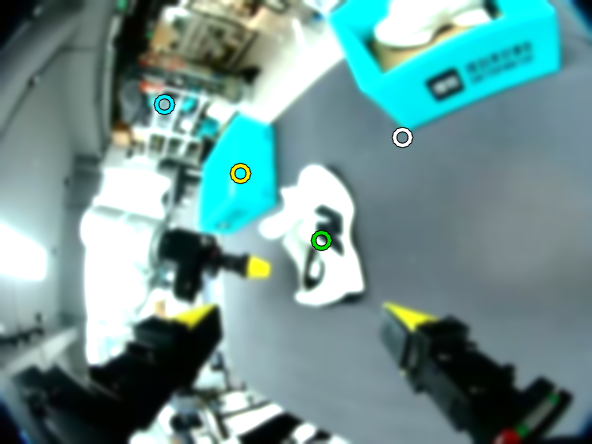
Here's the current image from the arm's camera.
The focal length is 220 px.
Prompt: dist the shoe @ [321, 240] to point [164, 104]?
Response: 368.6 cm

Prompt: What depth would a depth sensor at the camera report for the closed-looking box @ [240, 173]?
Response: 59.5 cm

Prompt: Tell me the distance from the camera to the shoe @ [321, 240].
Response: 37.9 cm

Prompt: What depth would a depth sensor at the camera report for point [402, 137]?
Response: 35.2 cm

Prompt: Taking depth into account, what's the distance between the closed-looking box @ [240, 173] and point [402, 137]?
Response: 42.4 cm

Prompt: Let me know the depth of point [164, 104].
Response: 272.1 cm

